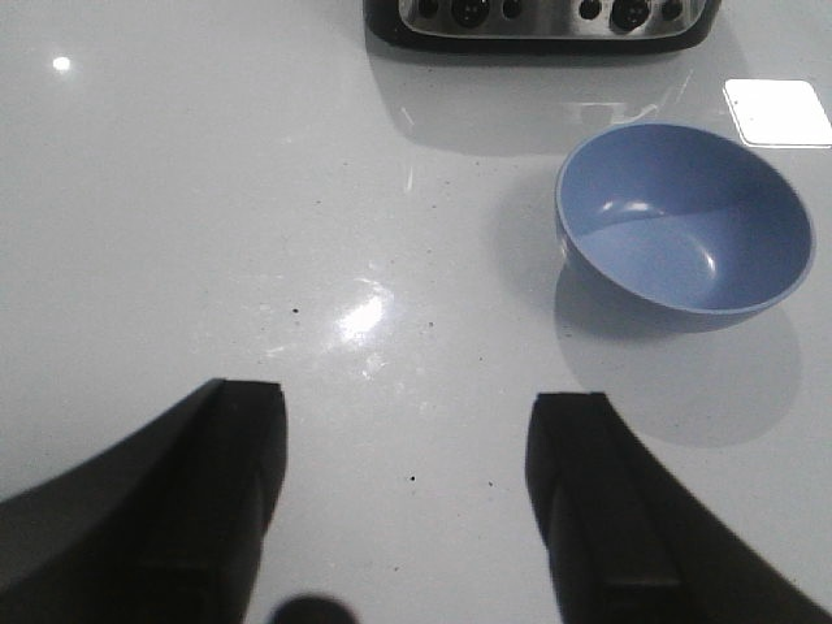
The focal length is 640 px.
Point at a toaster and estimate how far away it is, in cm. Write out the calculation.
Position in the image: (437, 25)
Edge pixels: (368, 26), (710, 26)
Size in the image = 710 - 368 = 342 px
True size: about 25.2 cm
Distance from the camera = focal length * true size / size in the image = 640 * 25.2 / 342 = 47.2 cm
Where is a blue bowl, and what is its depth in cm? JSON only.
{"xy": [680, 224], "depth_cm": 39.7}
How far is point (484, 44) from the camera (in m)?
0.475
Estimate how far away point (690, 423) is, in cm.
33.2
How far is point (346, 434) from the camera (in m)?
0.324
